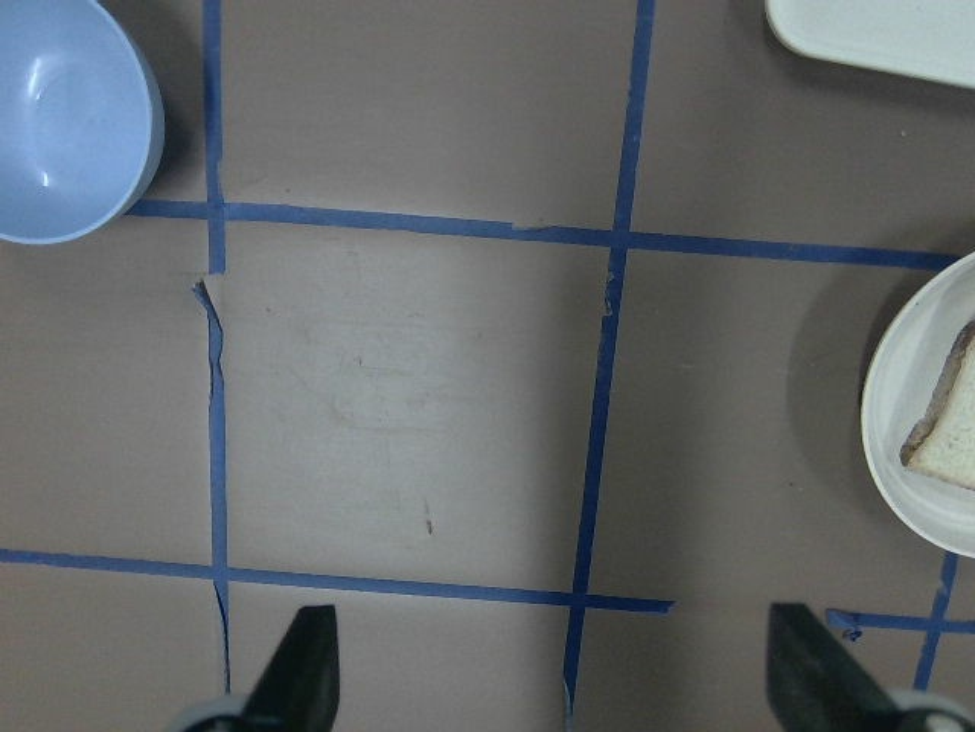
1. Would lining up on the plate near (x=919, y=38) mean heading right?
Yes.
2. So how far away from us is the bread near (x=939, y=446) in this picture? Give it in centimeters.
42.0 centimetres.
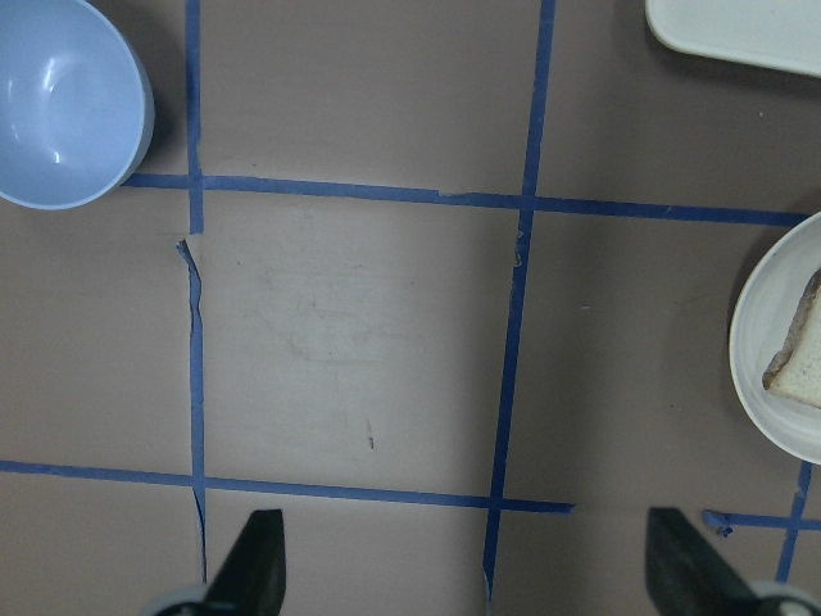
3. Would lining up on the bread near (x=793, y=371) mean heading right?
Yes.
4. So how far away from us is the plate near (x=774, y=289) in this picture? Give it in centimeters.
43.0 centimetres.
